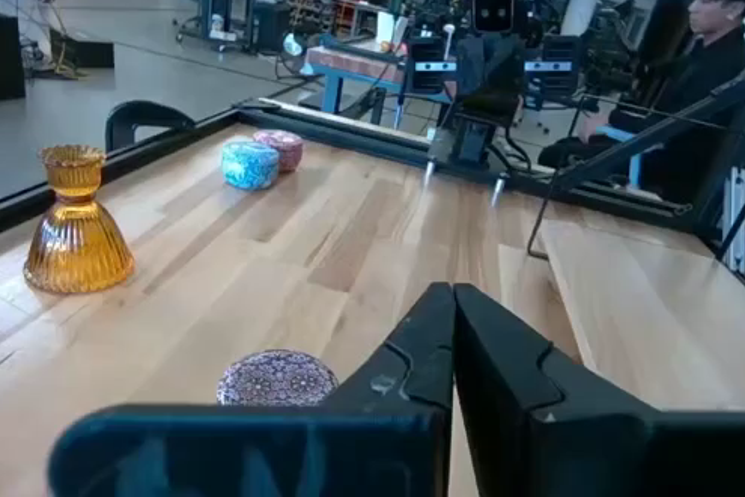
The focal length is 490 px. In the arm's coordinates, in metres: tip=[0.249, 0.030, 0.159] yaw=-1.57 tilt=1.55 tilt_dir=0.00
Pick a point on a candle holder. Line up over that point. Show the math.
Candle holder: at (80, 256)
Spot straight below the gripper: below the picture
Gap right in the picture ≈ -0.216 m
Gap up in the picture ≈ 0.210 m
Picture right, in the arm's axes = (cos(yaw), sin(yaw)) = (cos(-1.57), sin(-1.57)) = (0.001, -1.000)
Picture up, in the arm's axes = (-sin(yaw), cos(yaw)) = (1.000, 0.001)
Move = gap right * picture right + gap up * picture up = -0.216 * (0.001, -1.000) + 0.210 * (1.000, 0.001) = (0.210, 0.216) m
Target = tip + move = (0.249, 0.030) + (0.210, 0.216) = (0.459, 0.246) m
Length of the move = sqrt(0.210^2 + 0.216^2) = 0.301 m
Lined up before the move (within 0.02 m)? 0.301 >= 0.02, so no
